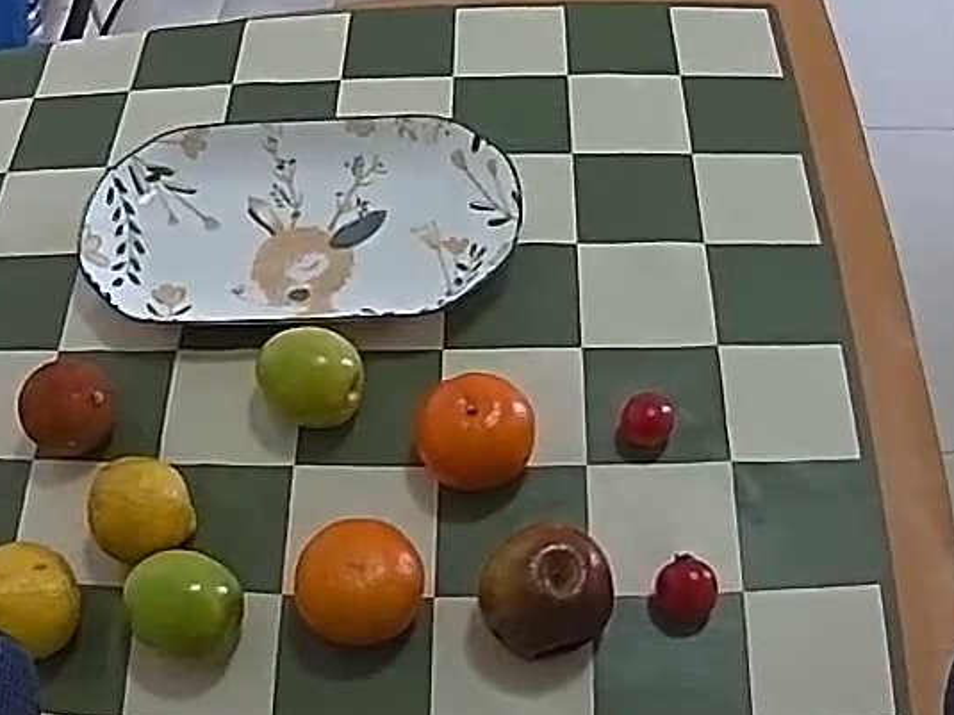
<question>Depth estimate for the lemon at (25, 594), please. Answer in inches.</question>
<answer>~20 inches</answer>
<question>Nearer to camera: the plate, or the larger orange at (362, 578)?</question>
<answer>the larger orange</answer>
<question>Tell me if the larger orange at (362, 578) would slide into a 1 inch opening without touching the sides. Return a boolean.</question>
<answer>false</answer>
